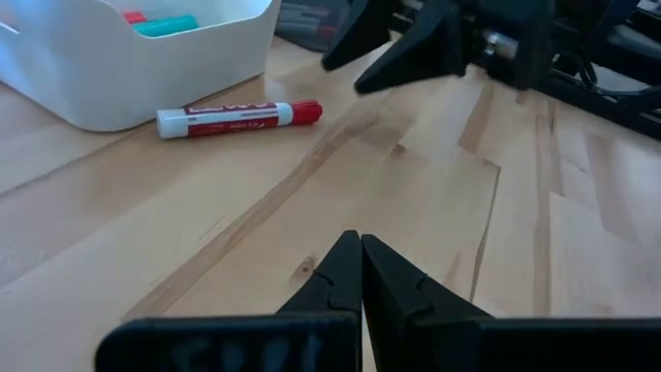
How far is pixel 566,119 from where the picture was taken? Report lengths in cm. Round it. About 43 centimeters.
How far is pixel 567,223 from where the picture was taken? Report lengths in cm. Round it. About 26 centimeters.
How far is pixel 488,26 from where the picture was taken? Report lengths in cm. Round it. About 20 centimeters.
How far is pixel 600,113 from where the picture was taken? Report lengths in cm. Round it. About 46 centimeters.
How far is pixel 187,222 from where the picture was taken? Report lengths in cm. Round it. About 17 centimeters.
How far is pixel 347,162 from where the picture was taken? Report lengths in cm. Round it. About 24 centimeters.
